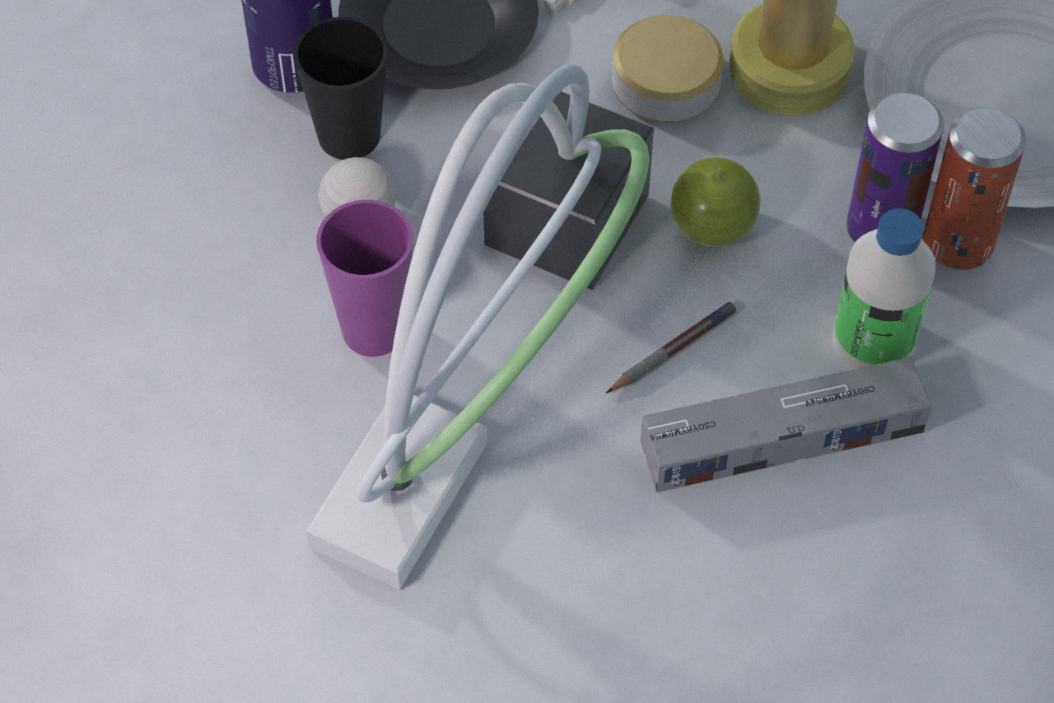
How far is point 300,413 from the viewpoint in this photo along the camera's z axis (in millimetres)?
1625

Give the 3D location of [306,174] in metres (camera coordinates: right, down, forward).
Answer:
(-0.168, -0.135, 1.740)

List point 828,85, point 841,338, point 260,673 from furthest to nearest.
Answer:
point 828,85 > point 841,338 > point 260,673

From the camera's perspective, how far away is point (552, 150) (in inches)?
64.71

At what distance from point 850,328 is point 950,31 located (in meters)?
0.32

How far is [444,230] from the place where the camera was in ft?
5.61

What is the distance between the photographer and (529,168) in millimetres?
1635

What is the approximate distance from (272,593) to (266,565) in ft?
0.07

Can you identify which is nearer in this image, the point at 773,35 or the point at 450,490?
the point at 450,490

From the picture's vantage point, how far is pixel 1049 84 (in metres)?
1.78

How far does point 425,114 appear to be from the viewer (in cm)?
177.1

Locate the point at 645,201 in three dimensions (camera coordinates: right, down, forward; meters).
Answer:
(0.090, -0.113, 1.726)

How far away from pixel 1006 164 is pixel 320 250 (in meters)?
0.48

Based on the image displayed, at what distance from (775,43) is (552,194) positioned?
0.24 m

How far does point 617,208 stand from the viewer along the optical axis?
149.8 cm

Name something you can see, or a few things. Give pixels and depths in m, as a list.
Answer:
- box (784, 424): 1.579 m

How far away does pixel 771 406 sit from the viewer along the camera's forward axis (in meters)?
1.59

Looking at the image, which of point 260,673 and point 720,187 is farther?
point 720,187
